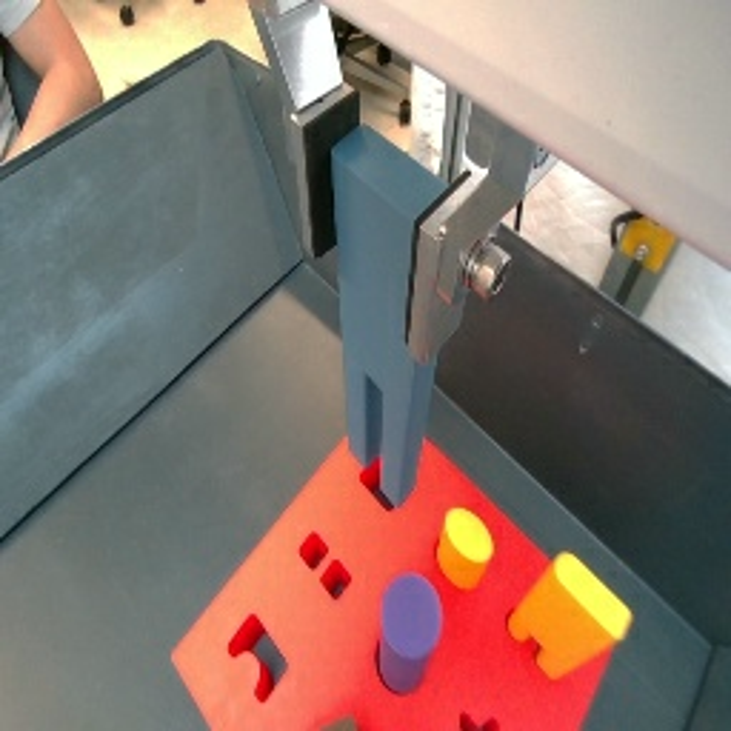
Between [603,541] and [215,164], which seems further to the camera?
[215,164]

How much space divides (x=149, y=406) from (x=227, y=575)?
0.556 ft

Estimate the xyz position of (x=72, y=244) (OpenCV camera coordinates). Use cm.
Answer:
(-28.3, -9.1, 43.9)

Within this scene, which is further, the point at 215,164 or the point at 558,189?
the point at 215,164

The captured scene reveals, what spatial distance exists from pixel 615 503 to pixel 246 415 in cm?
34.8

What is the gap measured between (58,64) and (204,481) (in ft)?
2.13

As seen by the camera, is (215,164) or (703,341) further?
(215,164)

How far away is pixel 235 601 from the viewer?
1.097ft

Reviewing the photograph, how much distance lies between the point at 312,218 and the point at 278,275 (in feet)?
1.32

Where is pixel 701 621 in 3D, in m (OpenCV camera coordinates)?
(0.276, 0.154, 0.355)

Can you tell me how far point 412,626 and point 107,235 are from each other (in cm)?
41.5

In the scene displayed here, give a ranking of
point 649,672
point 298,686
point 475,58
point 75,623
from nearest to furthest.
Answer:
1. point 475,58
2. point 298,686
3. point 649,672
4. point 75,623

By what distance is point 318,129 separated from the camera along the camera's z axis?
132 millimetres

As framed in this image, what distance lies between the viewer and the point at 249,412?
464mm

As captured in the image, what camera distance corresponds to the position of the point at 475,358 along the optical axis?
426 mm

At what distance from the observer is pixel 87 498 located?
16.83 inches

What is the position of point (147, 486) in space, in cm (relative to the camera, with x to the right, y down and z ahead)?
(-20.5, 8.9, 43.1)

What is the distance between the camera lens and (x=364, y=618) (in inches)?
12.86

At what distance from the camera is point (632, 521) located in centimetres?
36.8

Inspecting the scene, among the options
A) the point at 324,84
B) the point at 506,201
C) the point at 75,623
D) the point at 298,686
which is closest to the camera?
the point at 506,201

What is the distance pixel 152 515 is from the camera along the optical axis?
41.8 cm

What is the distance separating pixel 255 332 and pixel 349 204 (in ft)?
1.27

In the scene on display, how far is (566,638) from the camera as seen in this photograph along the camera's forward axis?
0.26m
